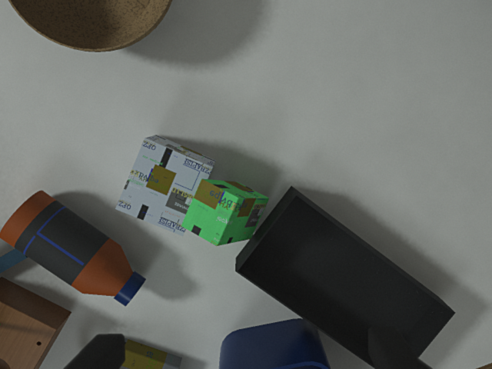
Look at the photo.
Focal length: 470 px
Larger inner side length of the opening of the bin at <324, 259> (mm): 192 mm
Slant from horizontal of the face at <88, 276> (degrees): 1°
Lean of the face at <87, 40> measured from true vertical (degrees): 34°
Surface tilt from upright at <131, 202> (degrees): 90°
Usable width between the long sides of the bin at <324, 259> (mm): 87 mm
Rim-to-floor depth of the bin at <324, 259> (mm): 38 mm
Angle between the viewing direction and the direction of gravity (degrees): 9°
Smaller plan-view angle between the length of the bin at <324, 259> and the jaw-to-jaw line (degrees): 39°
